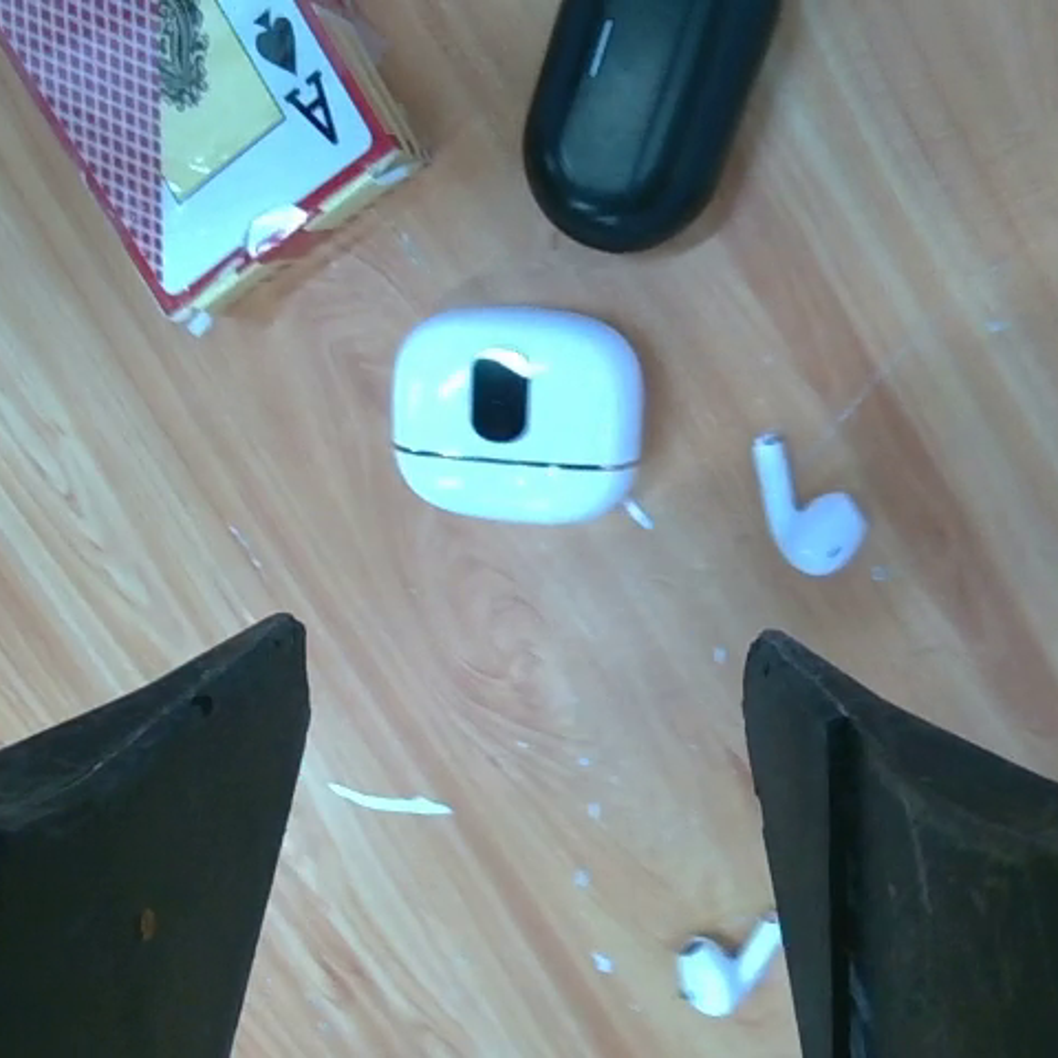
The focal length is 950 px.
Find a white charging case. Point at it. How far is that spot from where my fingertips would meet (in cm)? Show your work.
Where the fingertips would meet: pixel (523, 638), depth ≈ 14.9 cm
White charging case: pixel (514, 417), depth ≈ 19.4 cm
Ahead = object depth − fingertip depth = 19.4 − 14.9 = 4.5 cm
Right of the fingertips ≈ -0.4 cm
Down from the fingertips ≈ -4.0 cm
Distance = √(ahead² + right² + down²) = √(4.5² + (-0.4)² + (-4.0)²) = 6.0 cm
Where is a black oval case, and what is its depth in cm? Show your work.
Position in the image: (651, 60)
Edges: (540, 75), (730, 139)
Apparent size = √((730 − 540)² + (139 − 75)²) = 200 px
Physical size ≈ 3.7 cm
Depth = focal length × physical size / apparent size = 950 × 3.7 / 200 = 17.6 cm
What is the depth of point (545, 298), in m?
0.207
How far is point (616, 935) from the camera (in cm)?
25.0
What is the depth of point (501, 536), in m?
0.225
